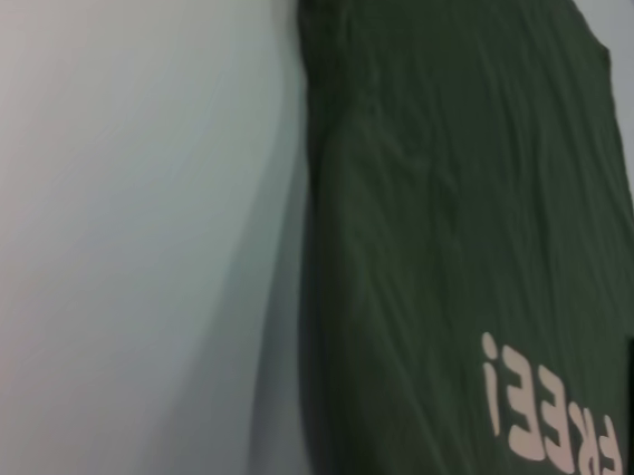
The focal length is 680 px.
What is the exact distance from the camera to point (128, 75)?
0.196m

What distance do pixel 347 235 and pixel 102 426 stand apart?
0.111 meters

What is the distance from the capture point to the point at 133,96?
19.5 centimetres

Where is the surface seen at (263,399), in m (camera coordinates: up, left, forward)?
(-0.048, 0.016, 0.199)

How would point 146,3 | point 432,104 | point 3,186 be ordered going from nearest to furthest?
1. point 3,186
2. point 146,3
3. point 432,104

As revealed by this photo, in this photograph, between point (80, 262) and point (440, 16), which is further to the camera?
point (440, 16)

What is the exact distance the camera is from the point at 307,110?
10.50 inches

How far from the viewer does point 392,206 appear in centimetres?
28.0

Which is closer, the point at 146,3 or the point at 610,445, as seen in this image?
the point at 146,3

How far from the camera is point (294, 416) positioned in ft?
0.676

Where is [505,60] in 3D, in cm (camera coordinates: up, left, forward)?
(12.2, -12.9, 47.9)

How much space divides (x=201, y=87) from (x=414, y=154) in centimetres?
13.0

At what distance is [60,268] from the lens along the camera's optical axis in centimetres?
15.9

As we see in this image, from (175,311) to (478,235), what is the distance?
0.686 feet

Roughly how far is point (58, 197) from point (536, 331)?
28.8cm

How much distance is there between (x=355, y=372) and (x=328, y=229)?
0.049 m

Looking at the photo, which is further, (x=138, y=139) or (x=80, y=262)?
(x=138, y=139)

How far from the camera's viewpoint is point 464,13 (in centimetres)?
44.2

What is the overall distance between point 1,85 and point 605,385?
404 millimetres

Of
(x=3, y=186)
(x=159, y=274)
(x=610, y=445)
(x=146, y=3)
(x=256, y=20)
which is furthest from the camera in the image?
(x=610, y=445)

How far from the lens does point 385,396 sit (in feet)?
0.744

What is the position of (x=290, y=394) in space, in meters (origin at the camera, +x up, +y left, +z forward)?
(-0.048, 0.008, 0.208)

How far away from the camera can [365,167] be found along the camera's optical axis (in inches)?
10.29
